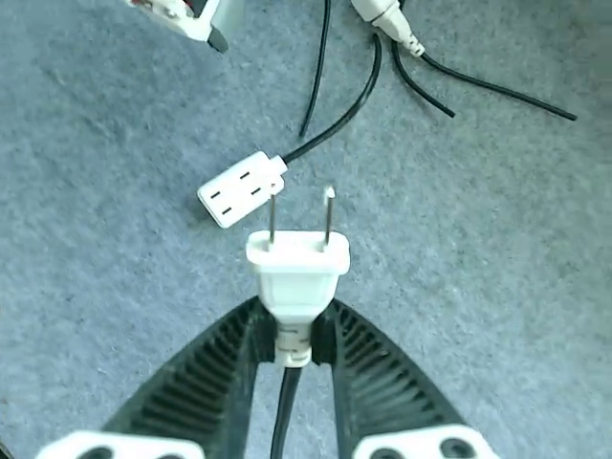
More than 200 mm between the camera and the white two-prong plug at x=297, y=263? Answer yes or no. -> No.
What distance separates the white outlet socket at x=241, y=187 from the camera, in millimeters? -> 266
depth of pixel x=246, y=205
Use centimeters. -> 26.8
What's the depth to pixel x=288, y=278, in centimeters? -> 11.3
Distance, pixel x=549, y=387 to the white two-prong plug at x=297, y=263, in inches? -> 11.7
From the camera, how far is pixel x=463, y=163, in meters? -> 0.309
